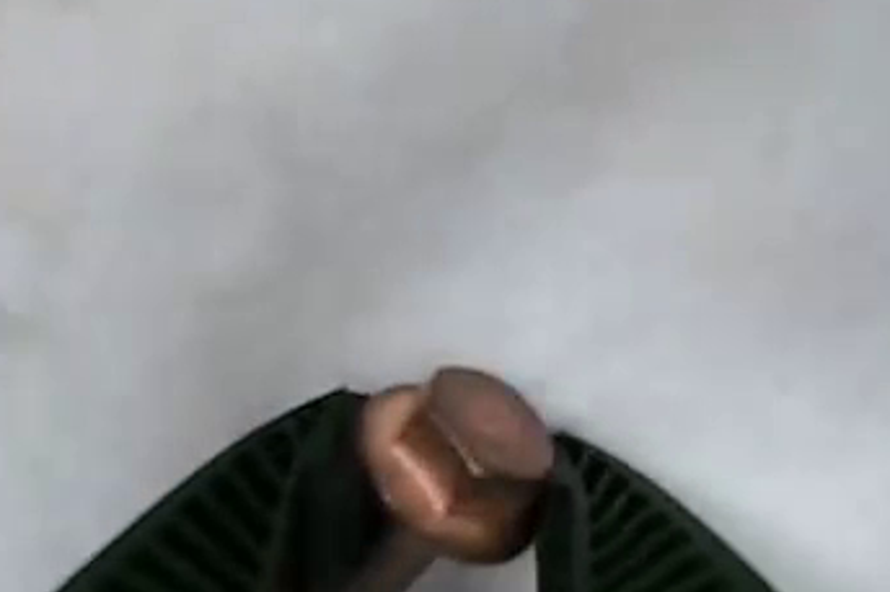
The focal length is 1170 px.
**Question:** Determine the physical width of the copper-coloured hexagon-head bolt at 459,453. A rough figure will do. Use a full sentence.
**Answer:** The copper-coloured hexagon-head bolt at 459,453 has a width of 17 mm.

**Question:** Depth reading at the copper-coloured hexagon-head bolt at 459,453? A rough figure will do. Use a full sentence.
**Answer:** The z-distance from the camera to the copper-coloured hexagon-head bolt at 459,453 is 110 mm.

